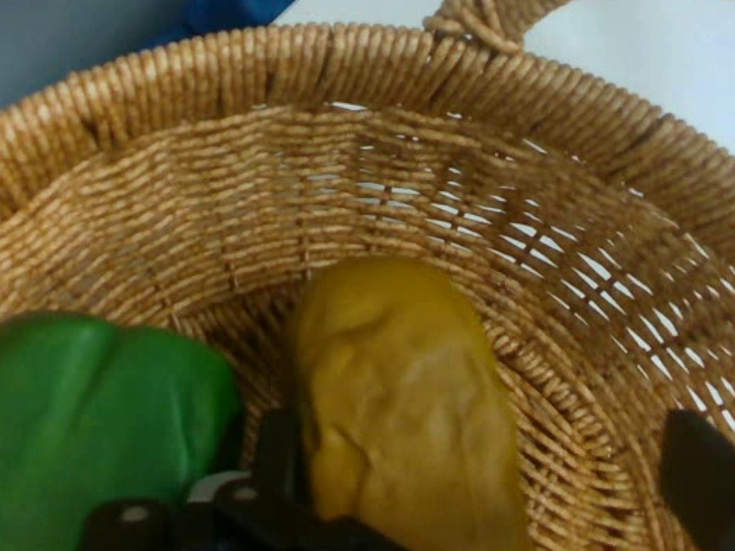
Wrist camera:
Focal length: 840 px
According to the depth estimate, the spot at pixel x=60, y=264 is 20.8 cm from the camera.
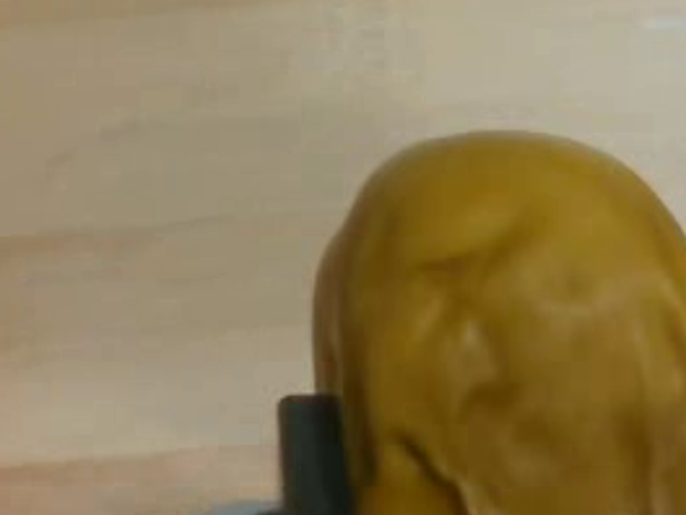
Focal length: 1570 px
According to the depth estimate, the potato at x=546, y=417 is 15.1 cm from the camera.
